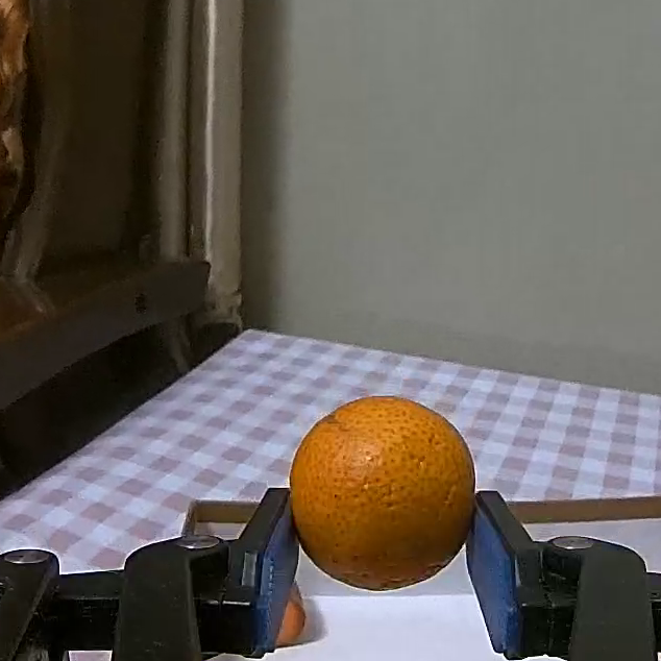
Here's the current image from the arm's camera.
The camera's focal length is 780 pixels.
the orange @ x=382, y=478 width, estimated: 33 mm.
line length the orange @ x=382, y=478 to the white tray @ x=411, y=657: 180 mm.
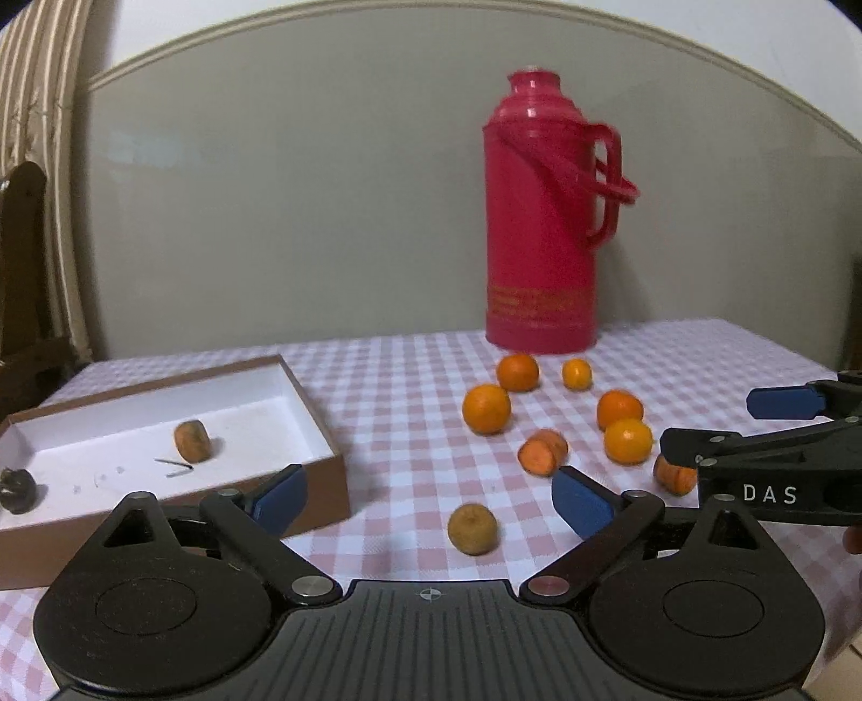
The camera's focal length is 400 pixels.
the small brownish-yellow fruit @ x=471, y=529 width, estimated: 26 mm.
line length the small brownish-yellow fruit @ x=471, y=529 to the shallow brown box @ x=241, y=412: 265 mm.
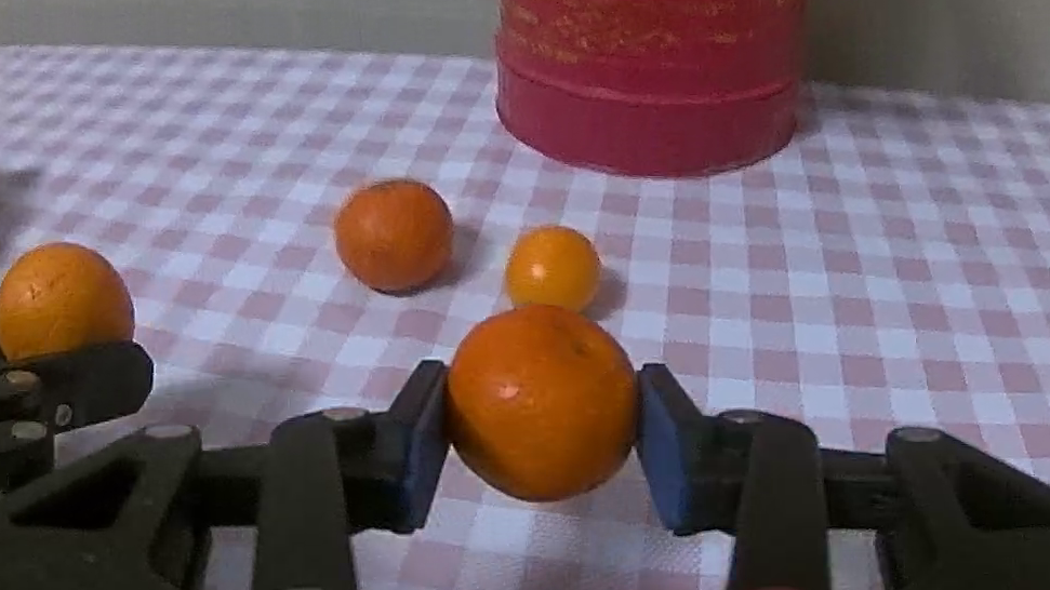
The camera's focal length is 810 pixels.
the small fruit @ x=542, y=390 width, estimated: 30 mm.
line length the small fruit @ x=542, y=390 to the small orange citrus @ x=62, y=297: 126 mm.
